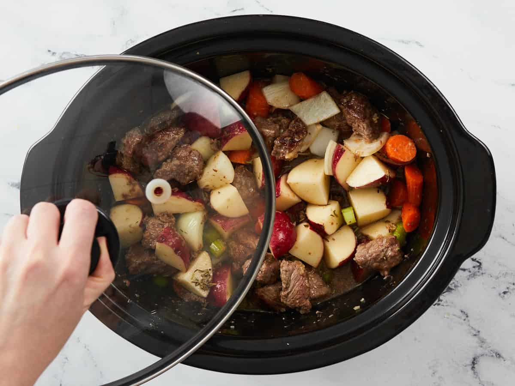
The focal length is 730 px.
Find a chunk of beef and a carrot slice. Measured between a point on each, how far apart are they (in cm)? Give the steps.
Chunk of beef: at (295, 285), depth: about 64.5 cm
Carrot slice: at (413, 183), depth: about 65.3 cm
Difference in the image plane: about 13.9 cm
Depth difference = 65.3 - 64.5 = 0.8 cm
Straight-line distance = sqrt(difference in the image plane^2 + depth difference^2) = sqrt(13.9^2 + 0.8^2) = 13.9 cm
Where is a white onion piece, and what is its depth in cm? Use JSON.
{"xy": [316, 108], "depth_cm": 66.8}
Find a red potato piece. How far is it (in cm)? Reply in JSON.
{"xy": [178, 204], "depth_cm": 51.5}
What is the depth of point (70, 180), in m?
0.51
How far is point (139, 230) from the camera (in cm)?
51.0
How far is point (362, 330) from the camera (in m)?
0.60
